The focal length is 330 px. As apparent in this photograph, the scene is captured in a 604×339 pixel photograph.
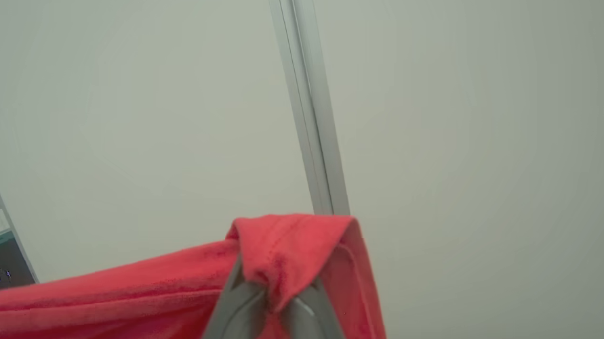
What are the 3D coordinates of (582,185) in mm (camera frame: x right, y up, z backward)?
(405, -25, -512)

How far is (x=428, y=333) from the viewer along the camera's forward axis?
60.8 cm

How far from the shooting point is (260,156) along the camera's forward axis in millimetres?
653

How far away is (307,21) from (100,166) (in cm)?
58.2

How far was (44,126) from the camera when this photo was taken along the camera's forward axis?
0.805 m

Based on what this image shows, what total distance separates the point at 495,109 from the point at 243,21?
43.8 cm

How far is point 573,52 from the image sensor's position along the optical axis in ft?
1.618

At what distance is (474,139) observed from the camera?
1.785 feet

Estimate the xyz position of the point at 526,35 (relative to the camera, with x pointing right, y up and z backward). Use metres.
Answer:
(0.308, 0.184, -0.505)

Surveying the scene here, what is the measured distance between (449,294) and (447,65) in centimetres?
37.7

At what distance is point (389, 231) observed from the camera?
602 millimetres

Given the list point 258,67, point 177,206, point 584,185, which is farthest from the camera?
point 177,206

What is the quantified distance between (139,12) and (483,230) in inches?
29.77

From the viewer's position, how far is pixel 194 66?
66.1 cm

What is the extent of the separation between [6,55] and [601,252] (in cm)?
131.4

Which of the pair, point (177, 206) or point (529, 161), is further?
point (177, 206)

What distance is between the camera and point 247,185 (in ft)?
2.196

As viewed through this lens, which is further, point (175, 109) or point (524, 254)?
point (175, 109)

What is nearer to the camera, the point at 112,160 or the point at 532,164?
the point at 532,164

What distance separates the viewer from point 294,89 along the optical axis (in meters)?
0.615

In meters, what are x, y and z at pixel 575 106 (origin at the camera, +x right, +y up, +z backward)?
(0.378, 0.086, -0.502)

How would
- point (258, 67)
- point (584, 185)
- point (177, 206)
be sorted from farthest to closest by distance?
1. point (177, 206)
2. point (258, 67)
3. point (584, 185)

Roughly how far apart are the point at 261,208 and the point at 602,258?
1.822ft
